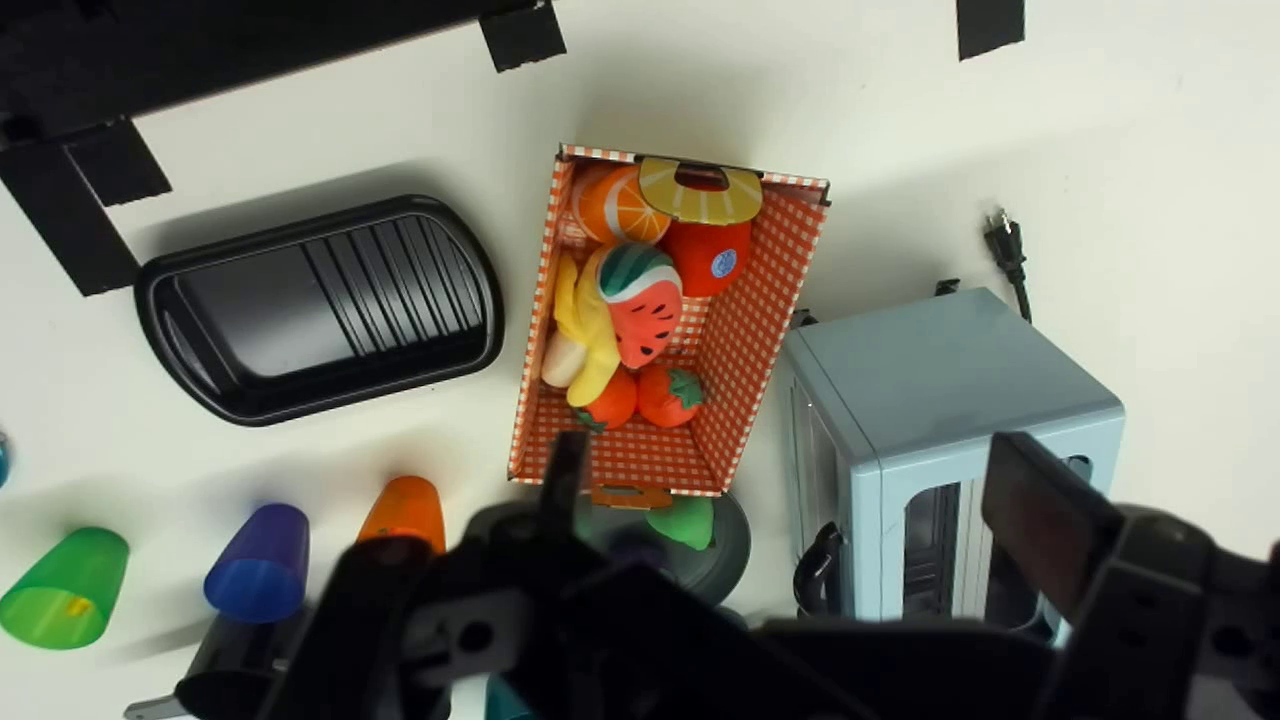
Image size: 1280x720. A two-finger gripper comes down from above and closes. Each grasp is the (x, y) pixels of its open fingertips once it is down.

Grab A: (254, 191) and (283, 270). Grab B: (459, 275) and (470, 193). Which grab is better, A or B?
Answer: A

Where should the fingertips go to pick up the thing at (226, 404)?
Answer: [[290, 182], [324, 259]]

